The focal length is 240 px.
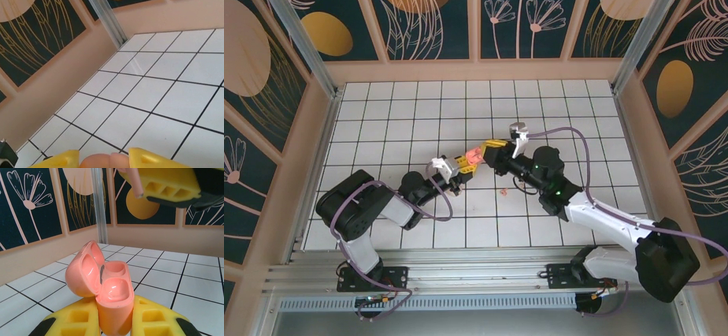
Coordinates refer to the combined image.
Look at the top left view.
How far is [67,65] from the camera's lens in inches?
30.92

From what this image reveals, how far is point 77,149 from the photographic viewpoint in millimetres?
520

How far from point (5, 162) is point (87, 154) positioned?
0.35 meters

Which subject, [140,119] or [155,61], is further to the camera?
[155,61]

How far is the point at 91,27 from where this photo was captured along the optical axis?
2.723 ft

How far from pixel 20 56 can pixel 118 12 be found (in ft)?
1.20

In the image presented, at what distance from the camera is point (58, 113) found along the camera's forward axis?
68.4 centimetres

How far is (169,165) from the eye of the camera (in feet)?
0.25

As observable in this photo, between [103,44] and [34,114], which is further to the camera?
[103,44]

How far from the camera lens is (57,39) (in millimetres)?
755

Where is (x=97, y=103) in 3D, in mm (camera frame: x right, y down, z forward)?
(-39, 52, 623)

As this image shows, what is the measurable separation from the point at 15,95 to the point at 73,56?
228mm

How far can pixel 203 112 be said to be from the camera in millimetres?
430

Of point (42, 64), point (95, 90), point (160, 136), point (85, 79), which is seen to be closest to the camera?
point (160, 136)

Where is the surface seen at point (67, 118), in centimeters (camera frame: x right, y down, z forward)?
(-12.2, 9.3, 64.1)

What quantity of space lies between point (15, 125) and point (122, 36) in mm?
490

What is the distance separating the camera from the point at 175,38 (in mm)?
680

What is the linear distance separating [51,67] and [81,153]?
1.136 feet

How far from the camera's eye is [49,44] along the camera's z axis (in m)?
0.74

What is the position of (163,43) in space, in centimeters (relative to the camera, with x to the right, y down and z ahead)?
(15.1, -11.9, 69.2)

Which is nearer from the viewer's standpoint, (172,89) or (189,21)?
(172,89)

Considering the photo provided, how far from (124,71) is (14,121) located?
1.193ft

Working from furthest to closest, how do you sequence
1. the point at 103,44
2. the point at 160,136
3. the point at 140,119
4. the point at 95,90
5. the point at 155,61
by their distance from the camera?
the point at 103,44
the point at 95,90
the point at 155,61
the point at 140,119
the point at 160,136
